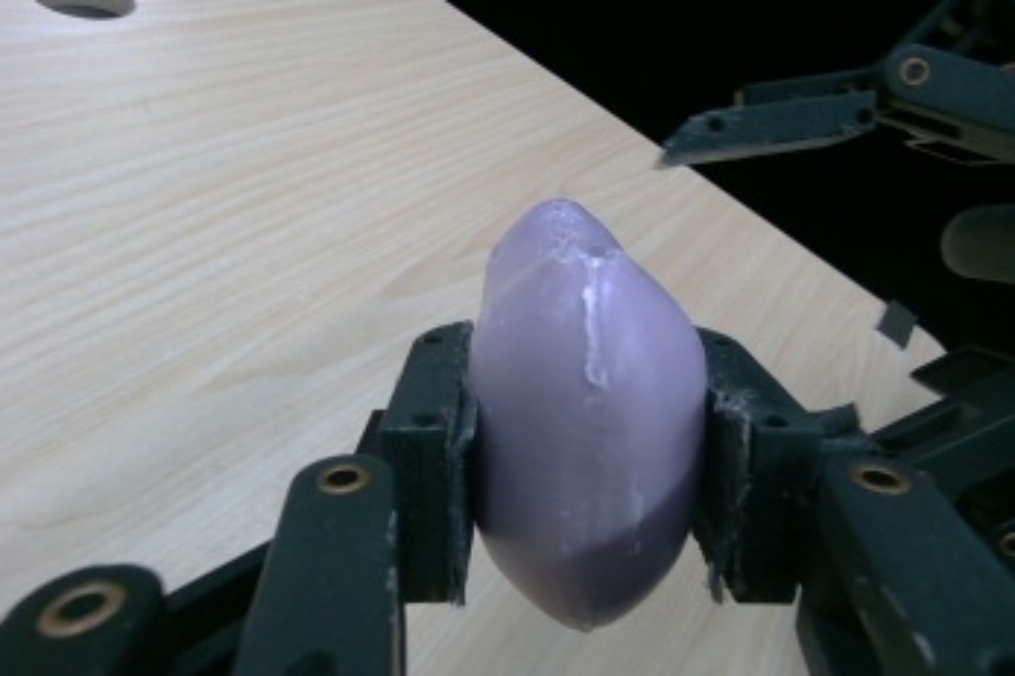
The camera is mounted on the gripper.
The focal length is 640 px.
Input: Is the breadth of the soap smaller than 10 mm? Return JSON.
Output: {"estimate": false}
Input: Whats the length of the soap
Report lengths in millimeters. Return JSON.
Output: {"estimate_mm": 58}
